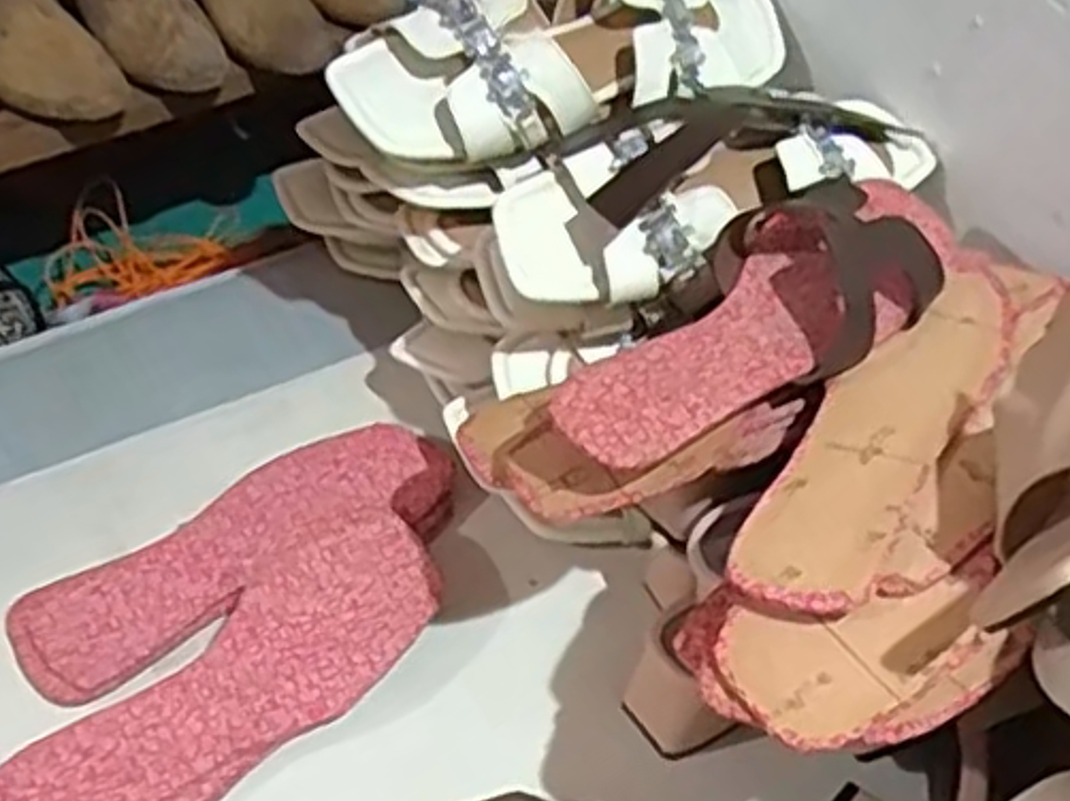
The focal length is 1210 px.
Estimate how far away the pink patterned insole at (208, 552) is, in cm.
66.1
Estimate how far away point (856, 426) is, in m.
0.515
